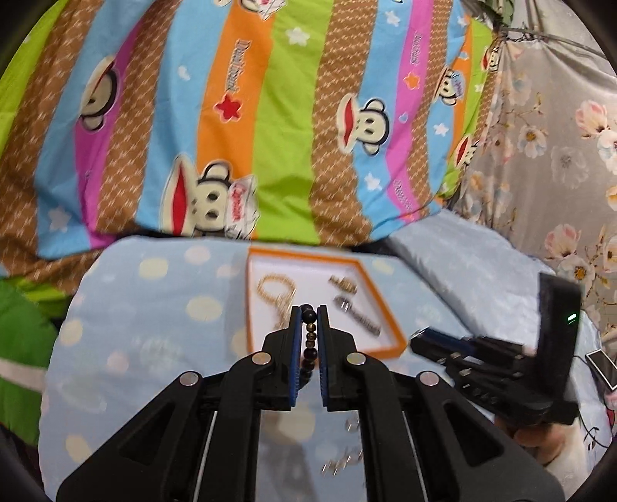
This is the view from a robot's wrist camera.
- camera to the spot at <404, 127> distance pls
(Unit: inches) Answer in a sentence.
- Relative to the camera, the spot at <404, 127> sits at a depth of 27.0 inches.
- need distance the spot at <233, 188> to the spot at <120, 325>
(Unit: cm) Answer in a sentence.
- The estimated distance from the spot at <120, 325> to the spot at <233, 188> is 36.0 centimeters.
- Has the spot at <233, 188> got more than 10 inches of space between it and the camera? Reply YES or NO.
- YES.
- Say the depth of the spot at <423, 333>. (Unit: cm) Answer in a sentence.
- The spot at <423, 333> lies at roughly 21.0 centimeters from the camera.
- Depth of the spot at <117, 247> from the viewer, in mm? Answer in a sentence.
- Looking through the camera, the spot at <117, 247> is about 319 millimeters away.
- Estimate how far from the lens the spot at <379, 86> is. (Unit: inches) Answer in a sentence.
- The distance from the camera to the spot at <379, 86> is 23.0 inches.
